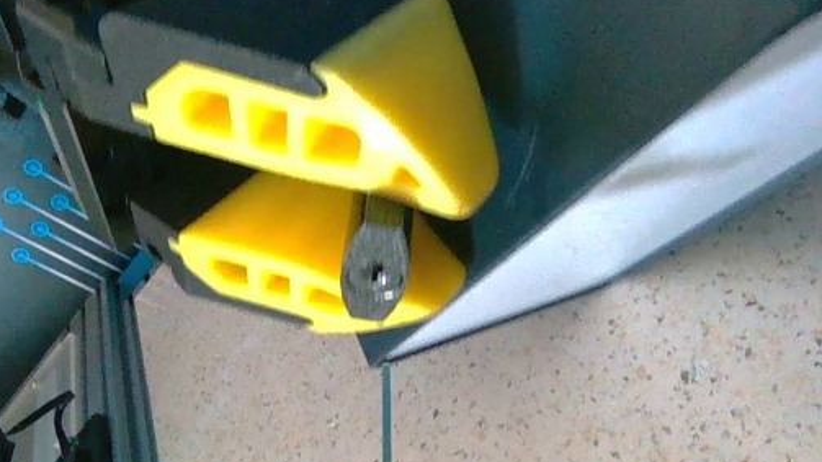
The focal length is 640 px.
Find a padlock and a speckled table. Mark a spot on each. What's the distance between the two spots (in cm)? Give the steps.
Padlock: at (379, 265), depth ≈ 12.5 cm
Speckled table: at (739, 423), depth ≈ 21.3 cm
Offset in the image plane ≈ 13.1 cm
Depth offset = 21.3 − 12.5 = 8.8 cm
Straight-line distance = √(offset in the image plane² + depth offset²) = √(13.1² + 8.8²) = 15.8 cm
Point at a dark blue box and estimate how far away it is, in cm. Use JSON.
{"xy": [625, 49], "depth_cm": 10.6}
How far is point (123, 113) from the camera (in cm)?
12.1
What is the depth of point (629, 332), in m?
0.256
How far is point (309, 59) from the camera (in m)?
0.103
